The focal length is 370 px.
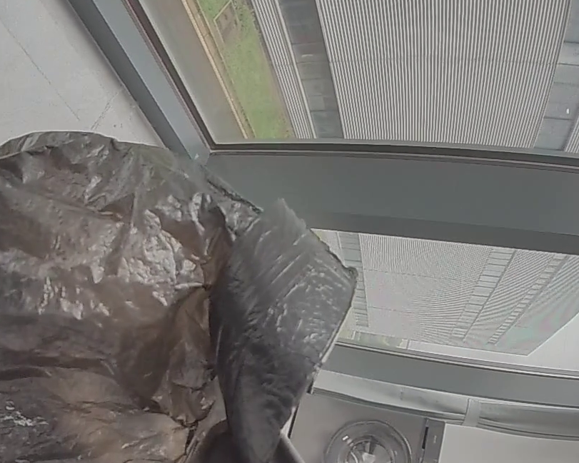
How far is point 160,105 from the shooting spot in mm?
653

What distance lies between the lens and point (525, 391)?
1821 mm

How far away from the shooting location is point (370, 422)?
183.1 centimetres

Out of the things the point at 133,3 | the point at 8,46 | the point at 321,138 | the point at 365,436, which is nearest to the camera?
the point at 8,46

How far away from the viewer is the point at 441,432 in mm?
1692

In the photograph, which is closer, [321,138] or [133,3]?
[133,3]

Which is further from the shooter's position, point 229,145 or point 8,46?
point 229,145

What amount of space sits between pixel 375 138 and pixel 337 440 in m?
1.708

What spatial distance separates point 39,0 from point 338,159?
59.6cm

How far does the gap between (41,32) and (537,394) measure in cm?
254.2

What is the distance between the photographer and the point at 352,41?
1.878ft

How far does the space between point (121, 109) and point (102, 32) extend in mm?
147

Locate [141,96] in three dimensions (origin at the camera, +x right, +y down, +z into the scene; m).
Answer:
(-0.273, -0.255, 0.633)

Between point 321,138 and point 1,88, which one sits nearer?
point 1,88

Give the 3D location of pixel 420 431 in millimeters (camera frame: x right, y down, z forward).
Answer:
(698, 1022, 1740)

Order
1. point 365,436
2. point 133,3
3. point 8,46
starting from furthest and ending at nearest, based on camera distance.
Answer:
point 365,436, point 133,3, point 8,46

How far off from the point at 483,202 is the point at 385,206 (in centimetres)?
17.7

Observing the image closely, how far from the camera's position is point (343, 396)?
212.3cm

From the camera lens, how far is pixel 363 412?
191.3cm

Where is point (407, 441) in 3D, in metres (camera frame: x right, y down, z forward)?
(0.622, 1.064, 1.713)

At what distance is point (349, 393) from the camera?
83.09 inches

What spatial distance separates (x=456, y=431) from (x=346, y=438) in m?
0.654

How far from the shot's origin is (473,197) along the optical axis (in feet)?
2.085
